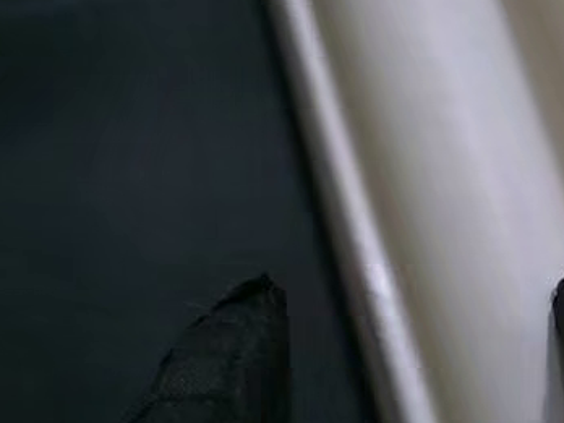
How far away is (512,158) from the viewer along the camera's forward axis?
0.371ft

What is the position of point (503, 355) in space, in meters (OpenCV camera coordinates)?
(0.035, 0.023, 0.098)

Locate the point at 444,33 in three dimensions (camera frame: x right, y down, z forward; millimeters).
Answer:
(31, -34, 124)

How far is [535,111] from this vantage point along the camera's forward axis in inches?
4.61

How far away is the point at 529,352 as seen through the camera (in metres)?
0.098

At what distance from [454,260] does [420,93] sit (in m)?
0.033

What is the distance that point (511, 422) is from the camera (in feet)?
0.312

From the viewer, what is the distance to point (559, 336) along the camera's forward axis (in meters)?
0.096

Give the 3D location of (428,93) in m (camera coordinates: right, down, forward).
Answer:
(0.027, -0.022, 0.120)

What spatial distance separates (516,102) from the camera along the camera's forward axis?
0.118m

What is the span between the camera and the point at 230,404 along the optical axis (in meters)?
0.072

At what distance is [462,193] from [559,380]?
0.035 metres

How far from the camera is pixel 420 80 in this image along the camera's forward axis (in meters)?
0.121

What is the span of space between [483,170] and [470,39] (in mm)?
28

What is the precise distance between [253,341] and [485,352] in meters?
0.040

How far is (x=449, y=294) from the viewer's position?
0.104 metres
